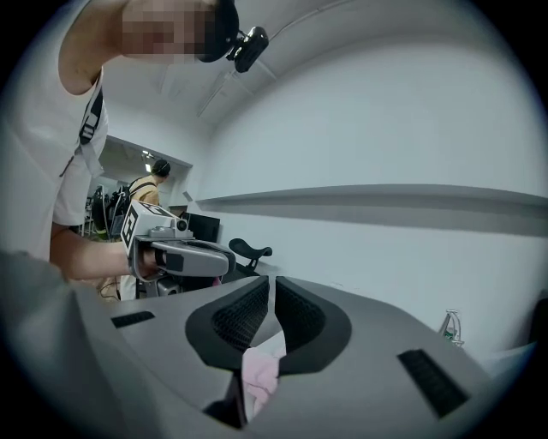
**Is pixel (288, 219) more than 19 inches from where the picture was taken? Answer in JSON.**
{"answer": true}

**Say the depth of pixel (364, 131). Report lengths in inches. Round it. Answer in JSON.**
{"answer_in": 21}

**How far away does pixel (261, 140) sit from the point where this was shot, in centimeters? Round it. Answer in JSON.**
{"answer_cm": 111}

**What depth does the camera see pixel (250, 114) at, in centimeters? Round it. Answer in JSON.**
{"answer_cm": 141}

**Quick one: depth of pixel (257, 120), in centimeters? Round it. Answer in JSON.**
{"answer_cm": 126}

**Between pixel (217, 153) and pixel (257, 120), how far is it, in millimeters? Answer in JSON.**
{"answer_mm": 888}

